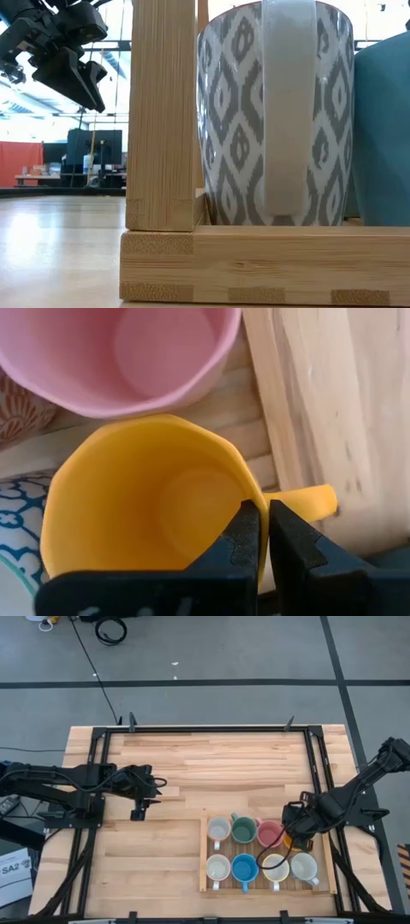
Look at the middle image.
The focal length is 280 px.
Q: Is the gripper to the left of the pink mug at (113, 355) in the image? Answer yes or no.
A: no
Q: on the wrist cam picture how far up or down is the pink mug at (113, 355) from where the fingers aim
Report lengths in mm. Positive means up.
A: 59
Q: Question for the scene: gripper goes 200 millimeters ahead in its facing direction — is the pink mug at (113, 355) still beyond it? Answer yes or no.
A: no
